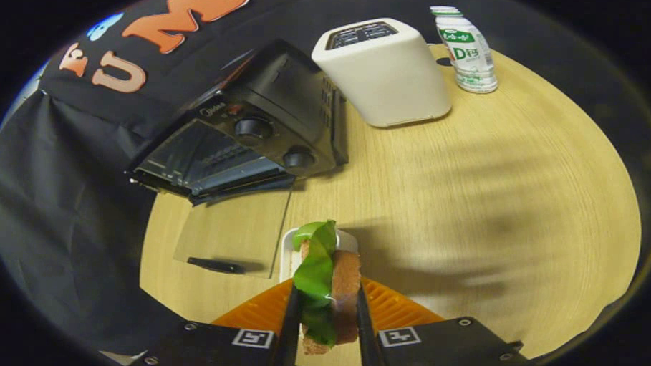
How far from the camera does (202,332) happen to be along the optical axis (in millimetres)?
62

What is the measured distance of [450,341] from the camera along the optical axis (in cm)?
5.5

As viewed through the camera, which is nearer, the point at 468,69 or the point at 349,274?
the point at 349,274

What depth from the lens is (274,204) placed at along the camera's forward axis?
0.36m

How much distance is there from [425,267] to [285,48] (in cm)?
33.8

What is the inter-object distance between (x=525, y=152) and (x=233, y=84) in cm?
31.8

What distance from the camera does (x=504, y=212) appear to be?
0.19 meters

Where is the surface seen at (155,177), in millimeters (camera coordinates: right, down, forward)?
(-340, -19, 382)

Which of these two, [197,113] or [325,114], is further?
[325,114]

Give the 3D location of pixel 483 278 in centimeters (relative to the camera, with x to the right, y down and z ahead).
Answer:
(15.1, 10.0, 16.8)

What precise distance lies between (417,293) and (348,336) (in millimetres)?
118

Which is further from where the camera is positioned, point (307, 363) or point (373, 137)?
point (373, 137)

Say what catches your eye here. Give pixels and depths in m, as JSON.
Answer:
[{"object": "sandwich", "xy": [324, 284], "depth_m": 0.122}, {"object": "white pop-up toaster", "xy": [384, 73], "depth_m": 0.222}, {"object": "black toaster oven", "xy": [250, 127], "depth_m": 0.207}, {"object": "round wooden table", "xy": [493, 205], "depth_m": 0.197}, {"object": "green label", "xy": [465, 49], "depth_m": 0.210}, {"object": "small white plate", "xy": [288, 255], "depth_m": 0.238}]

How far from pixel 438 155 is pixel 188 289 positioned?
0.53m

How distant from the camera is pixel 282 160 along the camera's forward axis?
277 millimetres

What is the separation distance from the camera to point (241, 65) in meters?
0.20

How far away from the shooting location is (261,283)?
29.6 cm

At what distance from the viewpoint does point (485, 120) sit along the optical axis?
244 millimetres
